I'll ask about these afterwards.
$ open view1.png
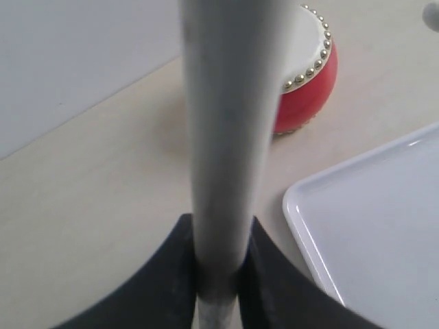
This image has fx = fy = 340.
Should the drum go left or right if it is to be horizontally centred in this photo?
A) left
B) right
A)
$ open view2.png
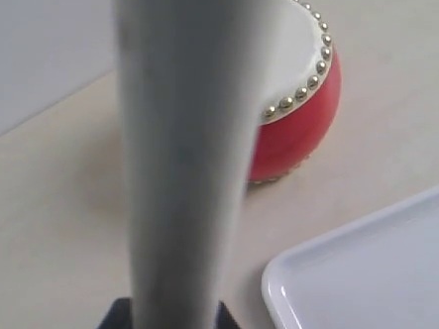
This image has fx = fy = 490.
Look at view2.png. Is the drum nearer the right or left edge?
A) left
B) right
B)
